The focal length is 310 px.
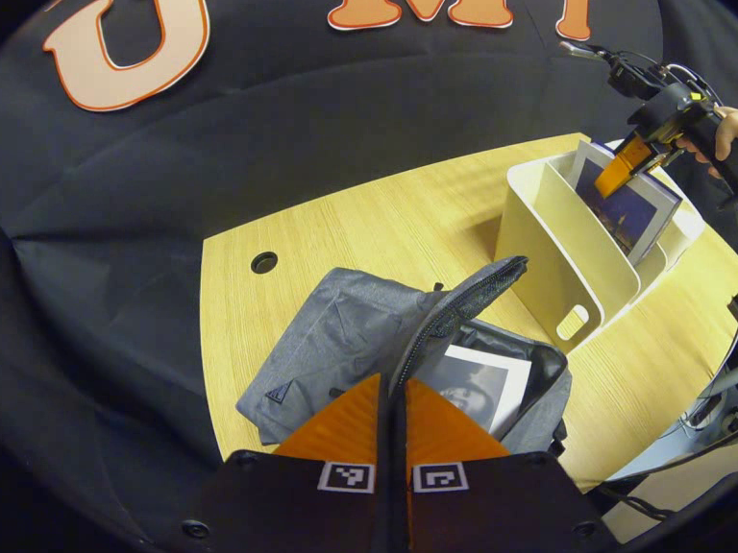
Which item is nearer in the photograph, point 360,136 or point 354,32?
point 354,32

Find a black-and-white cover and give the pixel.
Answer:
(480, 384)

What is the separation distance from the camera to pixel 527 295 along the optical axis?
435 millimetres

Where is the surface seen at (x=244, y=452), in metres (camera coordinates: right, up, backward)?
(-0.038, -0.062, -0.074)

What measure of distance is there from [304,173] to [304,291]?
0.279 metres

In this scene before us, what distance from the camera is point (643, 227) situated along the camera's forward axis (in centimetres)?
27.2

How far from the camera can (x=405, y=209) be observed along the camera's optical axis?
620 millimetres

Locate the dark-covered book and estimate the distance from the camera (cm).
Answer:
(636,211), 27.5 cm

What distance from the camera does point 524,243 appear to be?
0.385 m

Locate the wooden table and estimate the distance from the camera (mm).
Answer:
(367, 221), 615 mm

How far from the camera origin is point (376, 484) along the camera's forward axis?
6.5 centimetres

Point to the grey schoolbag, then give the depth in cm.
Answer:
(348, 336), 43.2 cm

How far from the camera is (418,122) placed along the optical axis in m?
0.564

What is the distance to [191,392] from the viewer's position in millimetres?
645

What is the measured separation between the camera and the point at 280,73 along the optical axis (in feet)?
1.232

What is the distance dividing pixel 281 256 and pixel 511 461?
0.577 meters

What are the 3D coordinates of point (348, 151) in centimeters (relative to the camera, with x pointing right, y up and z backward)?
(-4.5, 29.0, -58.0)

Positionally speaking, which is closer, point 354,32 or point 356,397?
point 356,397

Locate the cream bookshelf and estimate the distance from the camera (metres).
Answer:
[550,259], 0.337 metres

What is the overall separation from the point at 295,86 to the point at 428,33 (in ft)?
0.866

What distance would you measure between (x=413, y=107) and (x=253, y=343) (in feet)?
1.930

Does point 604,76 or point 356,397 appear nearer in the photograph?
point 356,397
